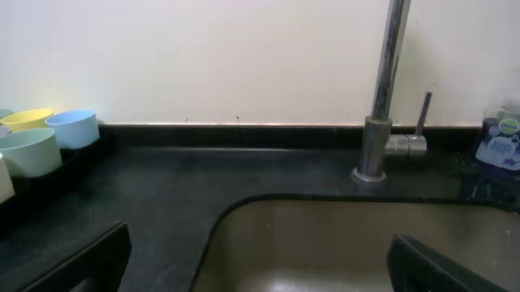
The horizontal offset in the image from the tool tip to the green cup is 32.3 centimeters left.
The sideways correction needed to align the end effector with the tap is 17.0 centimeters right.
